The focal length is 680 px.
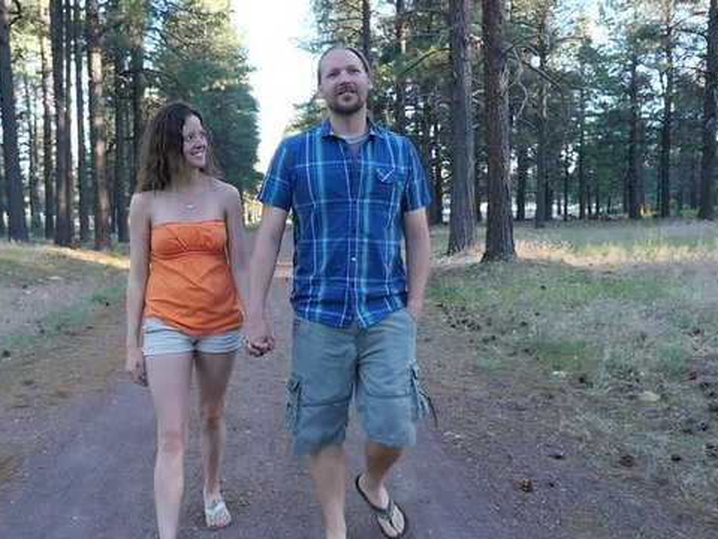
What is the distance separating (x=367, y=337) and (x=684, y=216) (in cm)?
3647

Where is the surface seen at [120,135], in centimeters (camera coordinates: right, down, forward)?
(-924, -519, 2578)

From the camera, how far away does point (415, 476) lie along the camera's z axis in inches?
166

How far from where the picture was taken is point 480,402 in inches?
224

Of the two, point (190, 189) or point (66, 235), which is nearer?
point (190, 189)

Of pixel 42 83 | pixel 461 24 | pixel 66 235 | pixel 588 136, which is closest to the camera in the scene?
pixel 461 24

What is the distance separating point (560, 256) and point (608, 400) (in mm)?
8175

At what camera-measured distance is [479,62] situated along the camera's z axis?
19.6 m

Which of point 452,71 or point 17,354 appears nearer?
point 17,354

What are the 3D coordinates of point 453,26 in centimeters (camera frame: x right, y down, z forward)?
(194, -500, 1406)

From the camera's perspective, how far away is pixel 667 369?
5965 mm

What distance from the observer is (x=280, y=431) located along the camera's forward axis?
5026 millimetres

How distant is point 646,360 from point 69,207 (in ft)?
63.6

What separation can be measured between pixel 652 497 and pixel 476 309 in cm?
586

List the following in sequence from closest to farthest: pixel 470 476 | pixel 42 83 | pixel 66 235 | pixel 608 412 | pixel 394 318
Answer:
pixel 394 318 < pixel 470 476 < pixel 608 412 < pixel 66 235 < pixel 42 83

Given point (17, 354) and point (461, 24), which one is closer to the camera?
point (17, 354)

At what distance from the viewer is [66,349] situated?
796 centimetres

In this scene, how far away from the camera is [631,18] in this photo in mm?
31502

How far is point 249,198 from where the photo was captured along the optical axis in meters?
66.6

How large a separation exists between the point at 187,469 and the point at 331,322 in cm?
198

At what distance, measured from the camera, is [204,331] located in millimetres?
3266

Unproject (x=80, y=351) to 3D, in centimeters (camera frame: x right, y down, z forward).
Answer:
(-330, 96, 784)

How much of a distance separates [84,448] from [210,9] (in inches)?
811
